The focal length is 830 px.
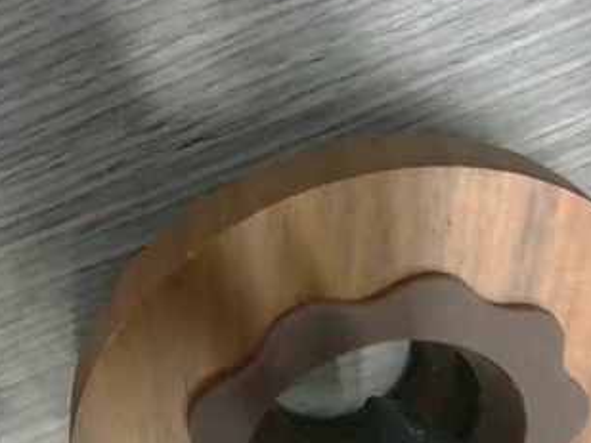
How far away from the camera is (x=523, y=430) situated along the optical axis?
0.136m

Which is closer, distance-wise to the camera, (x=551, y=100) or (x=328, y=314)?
(x=328, y=314)

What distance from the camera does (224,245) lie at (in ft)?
0.355

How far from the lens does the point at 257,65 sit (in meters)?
0.128

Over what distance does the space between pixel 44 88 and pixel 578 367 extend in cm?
9.2

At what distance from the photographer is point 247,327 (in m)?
0.114

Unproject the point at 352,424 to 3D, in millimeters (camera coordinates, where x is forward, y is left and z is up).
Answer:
(161, -11, -40)

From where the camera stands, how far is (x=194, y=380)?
0.117 m

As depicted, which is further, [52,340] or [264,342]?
[52,340]

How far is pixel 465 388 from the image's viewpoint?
14.7cm

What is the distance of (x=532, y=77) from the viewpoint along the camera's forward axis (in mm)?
139

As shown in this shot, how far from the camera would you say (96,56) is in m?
0.121

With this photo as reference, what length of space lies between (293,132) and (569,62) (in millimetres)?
45

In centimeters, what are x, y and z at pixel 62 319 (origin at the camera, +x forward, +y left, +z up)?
(13.9, 4.1, -1.7)

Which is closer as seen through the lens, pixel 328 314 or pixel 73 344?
pixel 328 314

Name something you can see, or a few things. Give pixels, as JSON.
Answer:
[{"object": "wooden ring", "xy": [546, 287]}]

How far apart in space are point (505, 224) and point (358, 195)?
0.022 m

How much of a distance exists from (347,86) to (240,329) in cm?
4.3
